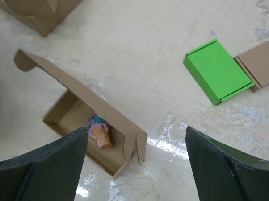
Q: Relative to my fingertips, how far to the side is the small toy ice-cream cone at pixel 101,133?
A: With respect to the gripper tips, the lateral displacement of the small toy ice-cream cone at pixel 101,133 is 6.7 cm left.
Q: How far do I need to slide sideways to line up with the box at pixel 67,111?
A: The sideways correction needed to align the end effector with the box at pixel 67,111 is 15.3 cm left.
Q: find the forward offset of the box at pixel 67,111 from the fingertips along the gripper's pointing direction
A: Ignoring sideways offset, the box at pixel 67,111 is ahead of the fingertips along the approach axis by 16.1 cm.
